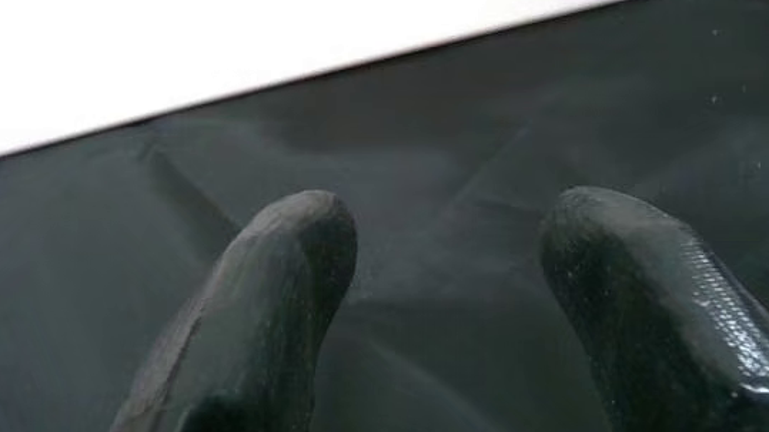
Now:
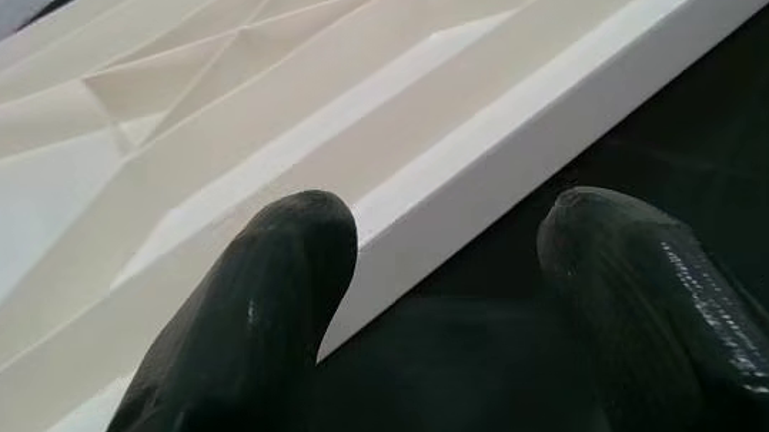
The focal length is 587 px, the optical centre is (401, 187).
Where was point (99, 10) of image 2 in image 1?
out of view
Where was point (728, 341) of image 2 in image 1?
on the gripper
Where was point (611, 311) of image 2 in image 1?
on the gripper
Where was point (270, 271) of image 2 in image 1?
on the gripper
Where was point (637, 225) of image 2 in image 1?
on the gripper
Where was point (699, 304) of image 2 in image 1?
on the gripper
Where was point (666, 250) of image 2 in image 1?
on the gripper
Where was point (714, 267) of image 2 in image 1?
on the gripper
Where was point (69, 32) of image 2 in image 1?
out of view
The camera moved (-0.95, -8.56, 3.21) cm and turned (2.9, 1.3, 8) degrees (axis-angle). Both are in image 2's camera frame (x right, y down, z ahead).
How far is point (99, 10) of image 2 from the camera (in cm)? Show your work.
In image 1: out of view, so can't triangulate
Estimated depth: about 29.7 cm
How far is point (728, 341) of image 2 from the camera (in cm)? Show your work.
In image 1: it moves with the camera, so can't triangulate
Estimated depth: about 5.8 cm
